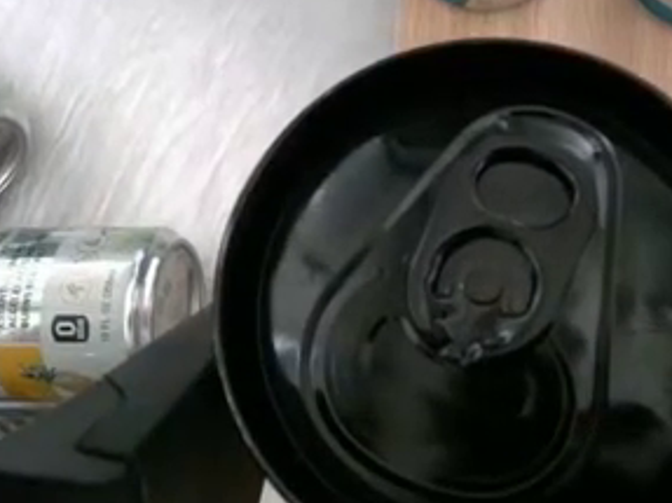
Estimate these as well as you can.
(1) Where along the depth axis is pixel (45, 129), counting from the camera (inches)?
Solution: 12.5
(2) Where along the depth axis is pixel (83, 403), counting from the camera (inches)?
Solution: 2.9
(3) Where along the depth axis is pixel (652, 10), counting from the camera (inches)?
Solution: 9.1
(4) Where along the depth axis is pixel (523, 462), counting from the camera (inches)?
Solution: 2.9
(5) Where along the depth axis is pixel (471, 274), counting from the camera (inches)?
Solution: 3.0
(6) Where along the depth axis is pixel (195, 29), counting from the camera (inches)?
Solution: 12.5
